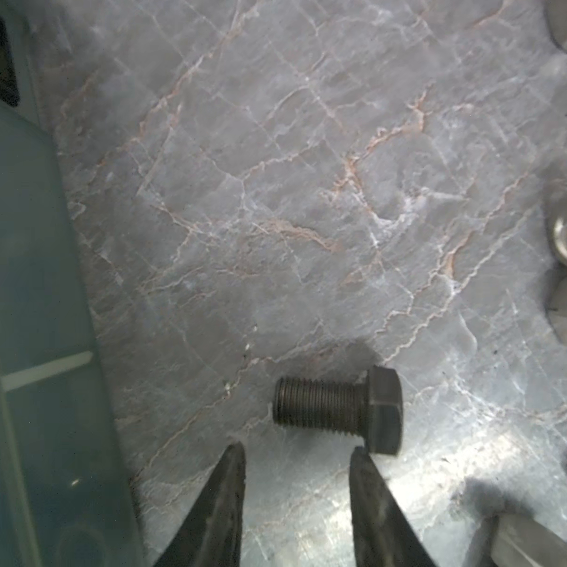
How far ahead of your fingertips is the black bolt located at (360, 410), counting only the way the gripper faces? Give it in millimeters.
9 mm.
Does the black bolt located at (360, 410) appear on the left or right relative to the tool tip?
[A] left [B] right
[B]
